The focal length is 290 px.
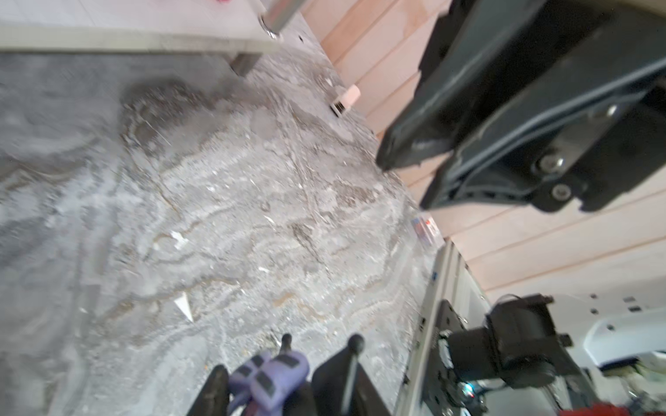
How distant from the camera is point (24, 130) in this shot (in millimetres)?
164

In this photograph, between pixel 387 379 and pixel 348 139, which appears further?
pixel 348 139

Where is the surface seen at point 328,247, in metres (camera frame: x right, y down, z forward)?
(-0.008, 0.045, 0.355)

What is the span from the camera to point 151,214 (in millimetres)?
206

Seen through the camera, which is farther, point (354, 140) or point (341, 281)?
point (354, 140)

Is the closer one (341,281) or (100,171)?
(100,171)

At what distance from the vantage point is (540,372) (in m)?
0.371

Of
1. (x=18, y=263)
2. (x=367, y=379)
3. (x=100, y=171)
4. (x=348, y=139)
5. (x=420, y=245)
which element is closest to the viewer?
(x=367, y=379)

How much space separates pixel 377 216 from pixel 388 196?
0.263 ft

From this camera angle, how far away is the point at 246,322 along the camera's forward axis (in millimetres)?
231

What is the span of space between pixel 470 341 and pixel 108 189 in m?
0.448

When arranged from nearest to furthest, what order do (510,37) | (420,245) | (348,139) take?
(510,37)
(348,139)
(420,245)

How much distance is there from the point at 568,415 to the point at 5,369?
3.025ft

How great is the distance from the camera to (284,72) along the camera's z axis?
0.455 m

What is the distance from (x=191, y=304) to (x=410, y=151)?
179mm

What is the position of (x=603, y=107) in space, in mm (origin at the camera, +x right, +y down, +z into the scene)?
(84, -30, 107)

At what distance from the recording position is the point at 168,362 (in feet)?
0.578

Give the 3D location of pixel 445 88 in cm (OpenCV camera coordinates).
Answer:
(3.8, -3.9, 11.1)

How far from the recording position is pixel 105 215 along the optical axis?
18.1 centimetres

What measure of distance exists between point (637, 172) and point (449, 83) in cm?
7.1

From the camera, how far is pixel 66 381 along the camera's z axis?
0.444 ft

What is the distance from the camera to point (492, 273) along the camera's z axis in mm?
706
